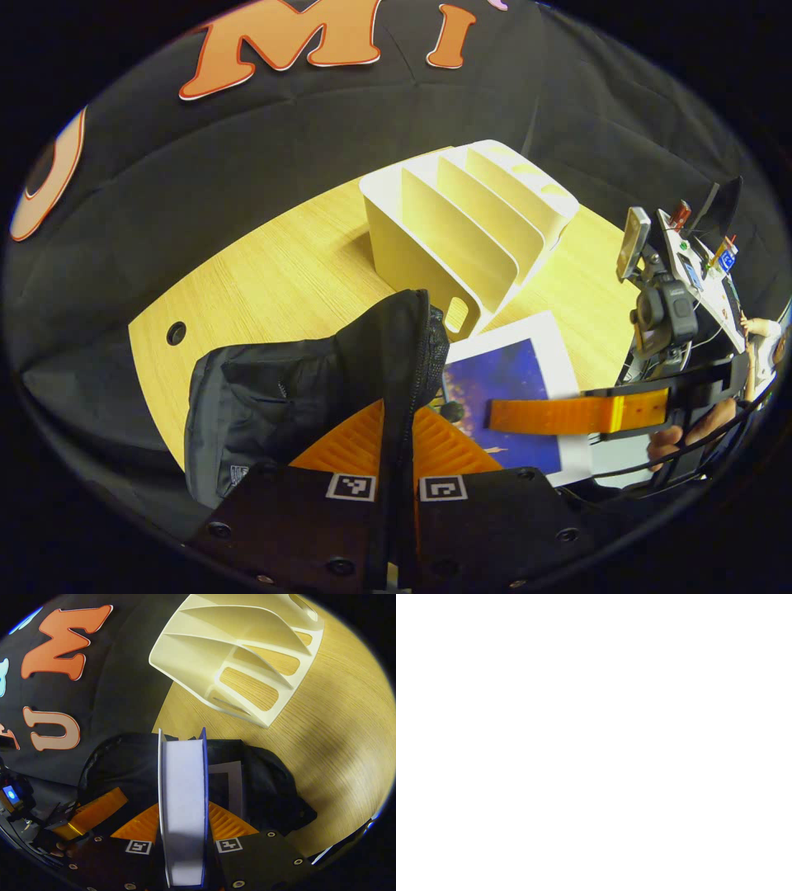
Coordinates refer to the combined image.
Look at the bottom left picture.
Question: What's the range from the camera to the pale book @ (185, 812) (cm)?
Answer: 10.0

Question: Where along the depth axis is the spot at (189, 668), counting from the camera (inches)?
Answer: 12.4

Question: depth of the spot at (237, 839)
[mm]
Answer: 66

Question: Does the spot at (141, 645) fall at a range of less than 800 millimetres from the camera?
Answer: Yes

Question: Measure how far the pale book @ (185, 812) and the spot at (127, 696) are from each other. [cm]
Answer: 57.3

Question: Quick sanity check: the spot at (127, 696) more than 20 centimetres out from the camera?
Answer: Yes

